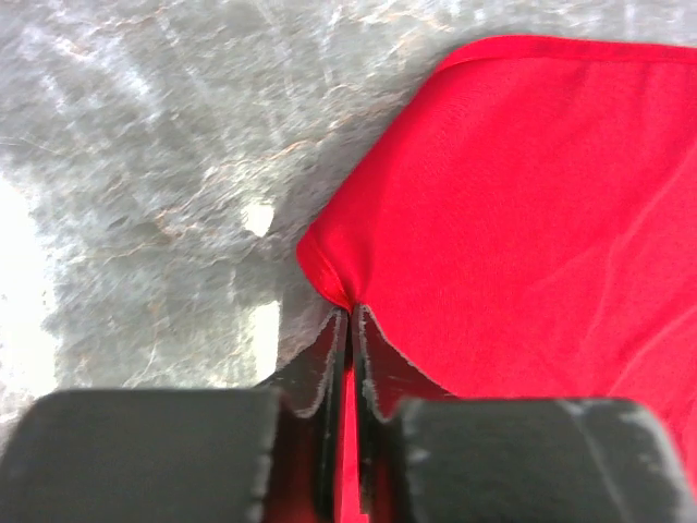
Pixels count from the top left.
Prompt: Depth of pixel x=524, y=390 from the viewer?
Response: I'd estimate 9.9 in.

Prompt: What's the depth of pixel x=524, y=119 in this frame?
Response: 7.6 in.

Prompt: So which is further, pixel x=212, y=315 or pixel x=399, y=258?
Response: Pixel x=399, y=258 is further.

